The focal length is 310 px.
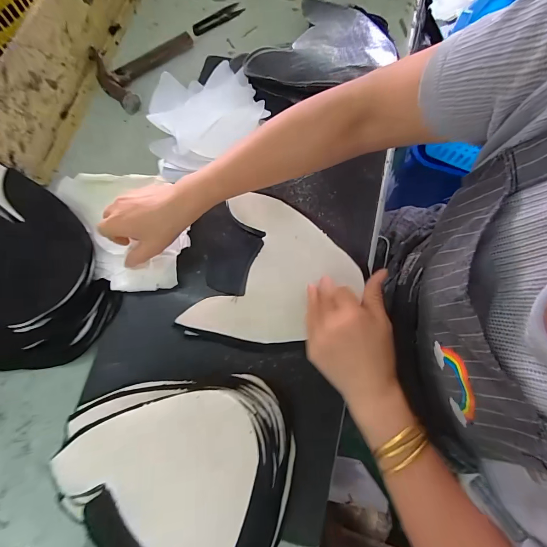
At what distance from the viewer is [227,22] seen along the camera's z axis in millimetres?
538

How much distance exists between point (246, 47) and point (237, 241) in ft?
1.22

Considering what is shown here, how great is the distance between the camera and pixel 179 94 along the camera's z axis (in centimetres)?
46.6

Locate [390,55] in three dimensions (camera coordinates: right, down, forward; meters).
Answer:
(0.171, -0.317, 0.446)

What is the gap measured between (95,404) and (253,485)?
0.19 m

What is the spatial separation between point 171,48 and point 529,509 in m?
0.72

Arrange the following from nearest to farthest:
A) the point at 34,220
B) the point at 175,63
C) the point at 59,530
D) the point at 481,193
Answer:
the point at 481,193, the point at 59,530, the point at 34,220, the point at 175,63

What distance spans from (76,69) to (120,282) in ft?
1.29

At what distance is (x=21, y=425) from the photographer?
385 millimetres

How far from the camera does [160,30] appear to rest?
55.4 cm

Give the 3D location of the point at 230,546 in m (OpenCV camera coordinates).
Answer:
(-0.038, 0.240, 0.270)

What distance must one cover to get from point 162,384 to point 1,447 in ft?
0.80

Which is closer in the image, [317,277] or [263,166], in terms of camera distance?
[263,166]

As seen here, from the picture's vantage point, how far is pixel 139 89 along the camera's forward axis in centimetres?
50.8

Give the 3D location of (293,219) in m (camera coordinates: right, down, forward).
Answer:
(0.025, -0.070, 0.396)

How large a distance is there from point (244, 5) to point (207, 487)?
0.72 meters

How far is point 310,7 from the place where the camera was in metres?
0.49

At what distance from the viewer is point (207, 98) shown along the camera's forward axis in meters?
0.45

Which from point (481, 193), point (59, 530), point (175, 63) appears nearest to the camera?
point (481, 193)

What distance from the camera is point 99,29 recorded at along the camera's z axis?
526 mm

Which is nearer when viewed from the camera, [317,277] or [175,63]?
[317,277]

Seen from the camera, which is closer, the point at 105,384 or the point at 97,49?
the point at 105,384

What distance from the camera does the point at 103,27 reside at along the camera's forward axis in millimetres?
534
